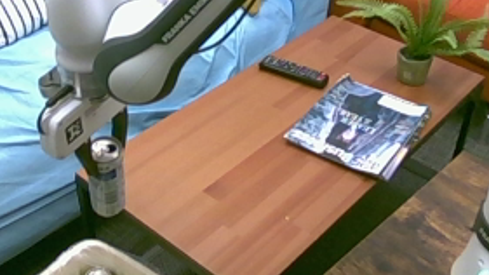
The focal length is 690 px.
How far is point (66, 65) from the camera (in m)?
0.919
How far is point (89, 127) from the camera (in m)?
0.992
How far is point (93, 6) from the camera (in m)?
0.862
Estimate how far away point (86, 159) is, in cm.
103.8
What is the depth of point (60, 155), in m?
0.958
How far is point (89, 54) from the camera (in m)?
0.905
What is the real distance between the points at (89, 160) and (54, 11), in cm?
26.6
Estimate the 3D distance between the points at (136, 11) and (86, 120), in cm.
20.5
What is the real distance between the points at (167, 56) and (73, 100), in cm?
21.0
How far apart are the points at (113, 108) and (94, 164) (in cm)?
9.5
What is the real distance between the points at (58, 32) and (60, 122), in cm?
12.7
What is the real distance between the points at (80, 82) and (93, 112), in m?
0.069
